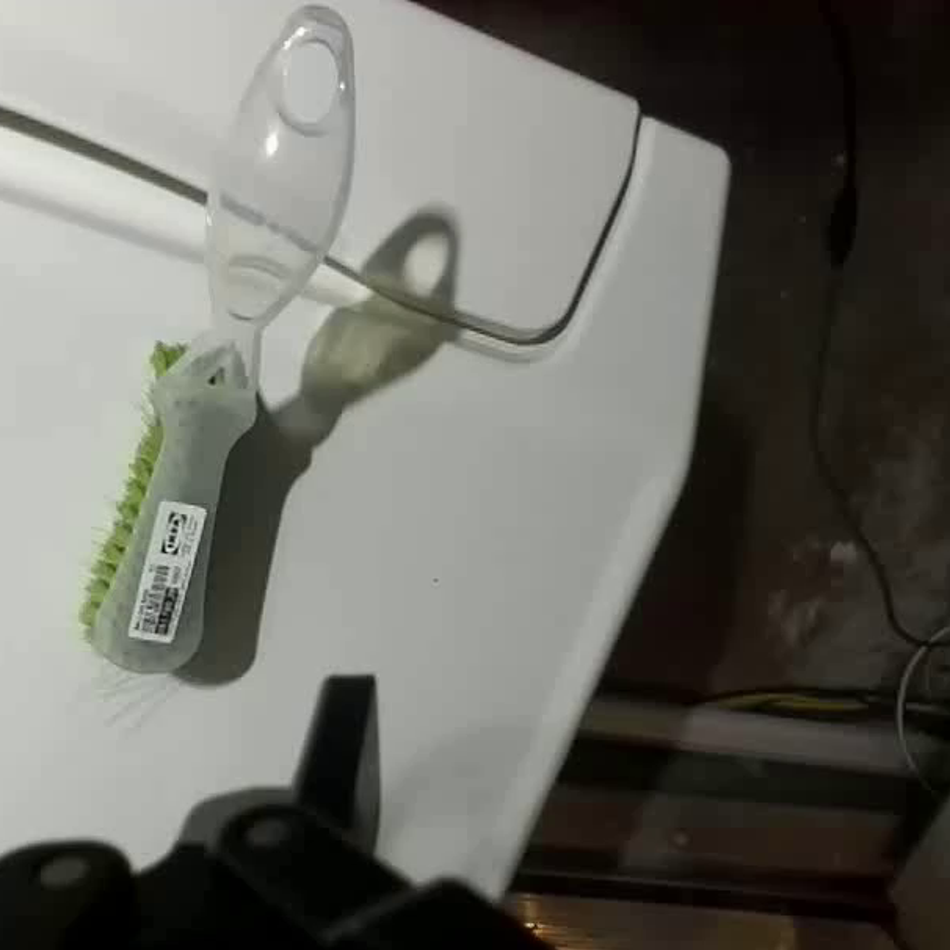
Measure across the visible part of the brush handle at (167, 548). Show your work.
True span ≈ 14.5 cm
Endpoints: (136, 672), (218, 348)
Apparent span = sqrt((218 - 136)^2 + (672 - 348)^2) = 334 px
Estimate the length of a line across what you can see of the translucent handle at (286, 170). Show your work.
True span ≈ 5.4 cm
Endpoints: (217, 155), (349, 185)
Apparent span = sqrt((349 - 217)^2 + (185 - 155)^2) = 135 px
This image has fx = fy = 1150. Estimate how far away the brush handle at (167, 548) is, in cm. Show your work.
Distance from the camera = focal length * true span / apparent span = 1150 * 14.5 / 334 = 49.9 cm
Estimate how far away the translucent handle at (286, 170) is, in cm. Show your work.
Distance from the camera = focal length * true span / apparent span = 1150 * 5.4 / 135 = 46.0 cm
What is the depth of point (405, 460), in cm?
51.2
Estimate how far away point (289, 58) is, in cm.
47.4
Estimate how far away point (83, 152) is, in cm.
43.8
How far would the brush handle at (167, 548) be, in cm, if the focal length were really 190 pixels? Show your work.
Distance from the camera = focal length * true span / apparent span = 190 * 14.5 / 334 = 8.2 cm
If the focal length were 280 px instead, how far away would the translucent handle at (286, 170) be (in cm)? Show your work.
Distance from the camera = focal length * true span / apparent span = 280 * 5.4 / 135 = 11.2 cm
